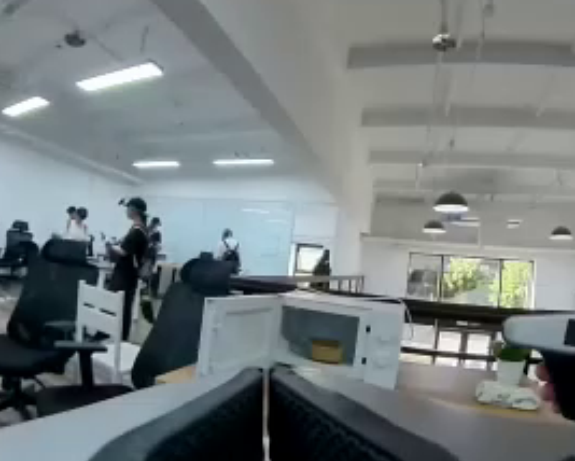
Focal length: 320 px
> How far does the microwave at (319,334) lie from the point of view of this shot (m)? Just the number.
1.18
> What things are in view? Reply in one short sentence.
There is an open microwave, office chairs, a potted plant, ceiling lights, windows and several people.
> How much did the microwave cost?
Can't tell from the photo.
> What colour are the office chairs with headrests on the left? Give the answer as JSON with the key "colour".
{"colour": "black"}
